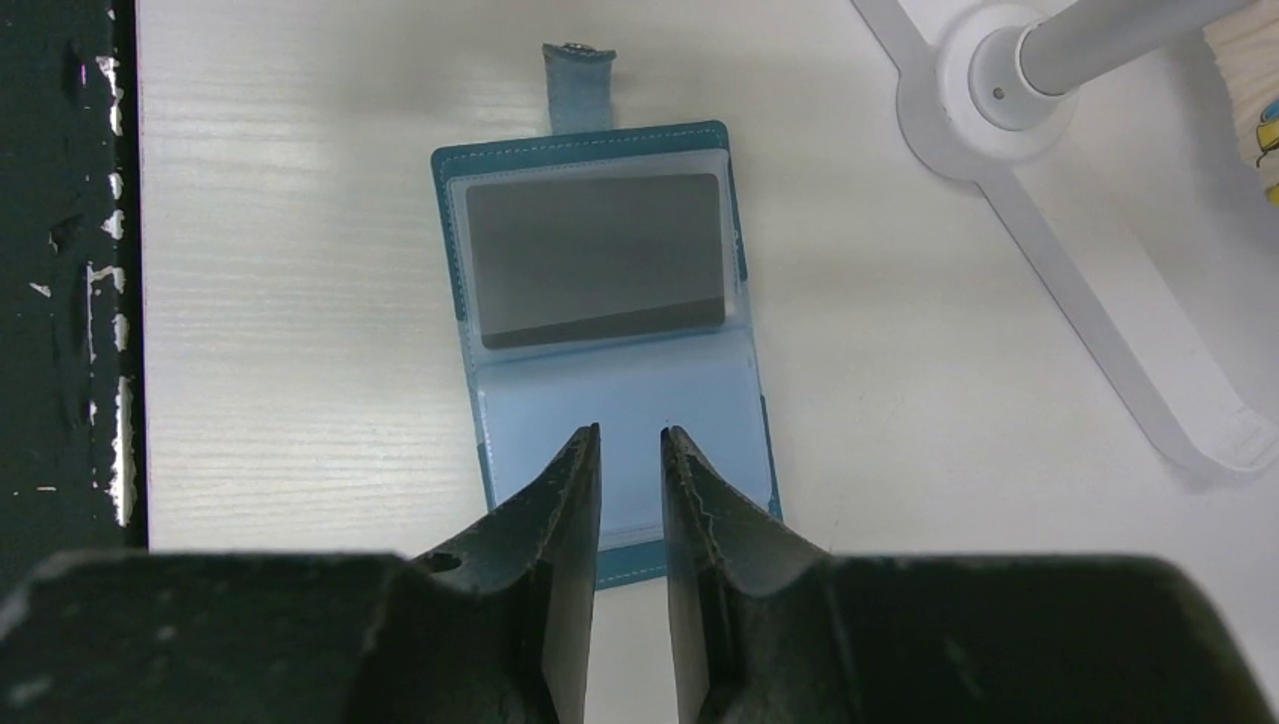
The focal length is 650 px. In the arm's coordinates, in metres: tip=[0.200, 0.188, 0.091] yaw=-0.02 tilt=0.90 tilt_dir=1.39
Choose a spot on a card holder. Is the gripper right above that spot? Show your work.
Card holder: at (588, 217)
Where the gripper would land: (590, 413)
Offset right in the picture ≈ -0.001 m
Offset up in the picture ≈ 0.065 m
Picture right, in the arm's axes = (cos(yaw), sin(yaw)) = (cos(-0.02), sin(-0.02)) = (1.000, -0.020)
Picture up, in the arm's axes = (-sin(yaw), cos(yaw)) = (0.020, 1.000)
Move = offset right × picture right + offset up × picture up = -0.001 × (1.000, -0.020) + 0.065 × (0.020, 1.000) = (0.000, 0.065) m
Goal = tip + move = (0.200, 0.188) + (0.000, 0.065) = (0.200, 0.253) m
Length of the move = √(0.000² + 0.065²) = 0.065 m
Lined up (within 0.02 m)? 0.065 ≥ 0.02, so no
